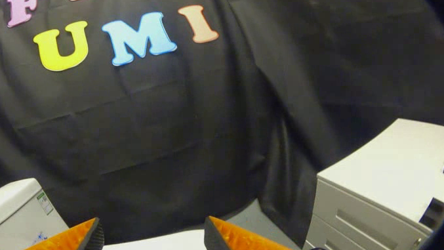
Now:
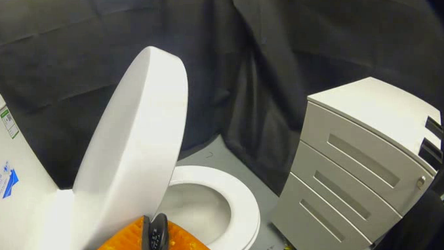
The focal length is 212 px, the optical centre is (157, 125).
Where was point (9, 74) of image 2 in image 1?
[49, 150]
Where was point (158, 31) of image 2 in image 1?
[185, 106]
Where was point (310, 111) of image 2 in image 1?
[320, 189]
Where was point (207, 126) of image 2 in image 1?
[244, 192]
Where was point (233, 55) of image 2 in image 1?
[264, 118]
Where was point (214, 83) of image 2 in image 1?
[248, 148]
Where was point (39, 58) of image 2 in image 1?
[75, 135]
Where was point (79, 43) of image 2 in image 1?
[112, 122]
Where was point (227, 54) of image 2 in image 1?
[257, 118]
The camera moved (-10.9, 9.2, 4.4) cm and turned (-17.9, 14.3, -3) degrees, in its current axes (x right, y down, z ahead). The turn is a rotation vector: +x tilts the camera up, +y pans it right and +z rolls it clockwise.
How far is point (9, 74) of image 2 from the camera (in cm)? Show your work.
Same point in image 1: (49, 150)
Lens distortion: too large to triangulate
Depth ≈ 81.7 cm
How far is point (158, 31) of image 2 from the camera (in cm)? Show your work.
Same point in image 1: (185, 106)
Lens distortion: too large to triangulate
Depth ≈ 101.2 cm
